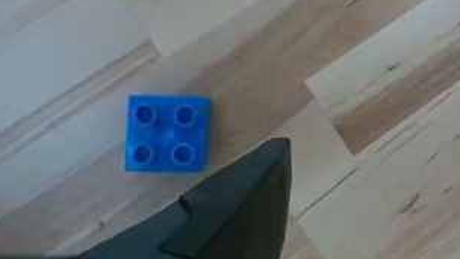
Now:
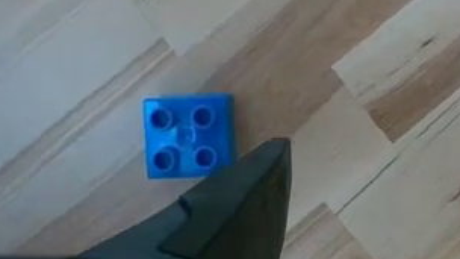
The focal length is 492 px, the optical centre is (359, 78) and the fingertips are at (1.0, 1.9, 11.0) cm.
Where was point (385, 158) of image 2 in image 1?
[346, 168]
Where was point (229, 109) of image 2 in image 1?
[208, 111]
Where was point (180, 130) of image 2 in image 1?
[161, 127]
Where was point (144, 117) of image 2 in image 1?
[129, 111]
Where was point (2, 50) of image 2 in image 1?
out of view
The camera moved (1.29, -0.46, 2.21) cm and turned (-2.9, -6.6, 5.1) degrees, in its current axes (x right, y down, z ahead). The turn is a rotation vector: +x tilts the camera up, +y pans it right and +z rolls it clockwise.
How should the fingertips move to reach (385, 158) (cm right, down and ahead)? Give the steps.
Same point in image 1: (346, 168)
Lens distortion: small
Without the rotation = (346, 168) rotated by (2.9, 6.6, -5.1) degrees = (410, 141)
Parallax in x = 410 - 385 = 25 px
Pixels from centre = 410 - 359 = 51 px
Depth = (focal length * move right - pixels from centre * move ahead) / parallax = (492 * 1.29 - 51 * 2.21) / 25 = (634.68 - 112.71) / 25 = 521.97 / 25 = 20.9 cm
Right of the camera = (x - centre x) * depth / focal length = (385 - 359) * 20.9 / 492 = 1.1 cm
Down from the camera = (y - centre y) * depth / focal length = (158 - 78) * 20.9 / 492 = 3.4 cm
From the fingertips = (right, down, depth) - fingertips = (1.1, 3.4, 20.9) - (1.0, 1.9, 11.0) = (0.1, 1.5, 9.9) cm
Is that point where the fingertips would close? no
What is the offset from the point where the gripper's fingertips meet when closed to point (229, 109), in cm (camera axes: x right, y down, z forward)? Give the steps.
Same point in image 1: (208, 111)
Lens distortion: small
Without the rotation = (208, 111) rotated by (2.9, 6.6, -5.1) degrees = (271, 96)
Parallax in x = 271 - 229 = 42 px
Pixels from centre = 271 - 359 = -88 px
Depth = (focal length * move right - pixels from centre * move ahead) / parallax = (492 * 1.29 - (-88) * 2.21) / 42 = (634.68 - (-194.48)) / 42 = 829.16 / 42 = 19.7 cm
Right of the camera = (x - centre x) * depth / focal length = (229 - 359) * 19.7 / 492 = -5.2 cm
Down from the camera = (y - centre y) * depth / focal length = (109 - 78) * 19.7 / 492 = 1.2 cm
From the fingertips = (right, down, depth) - fingertips = (-5.2, 1.2, 19.7) - (1.0, 1.9, 11.0) = (-6.2, -0.7, 8.7) cm
Is that point where the fingertips would close? no
